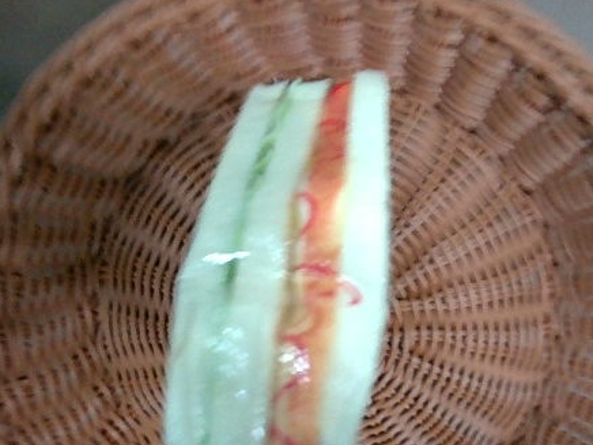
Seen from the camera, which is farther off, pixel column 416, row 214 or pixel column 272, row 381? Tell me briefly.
Probably pixel column 416, row 214.
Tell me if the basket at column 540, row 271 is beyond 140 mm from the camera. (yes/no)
Yes
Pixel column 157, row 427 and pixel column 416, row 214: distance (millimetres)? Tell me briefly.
It comes to 165 mm.
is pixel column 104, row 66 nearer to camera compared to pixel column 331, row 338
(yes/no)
No
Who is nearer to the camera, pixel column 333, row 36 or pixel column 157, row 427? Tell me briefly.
Pixel column 333, row 36 is nearer the lens.
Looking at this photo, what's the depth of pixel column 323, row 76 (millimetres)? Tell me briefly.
Its depth is about 232 mm.
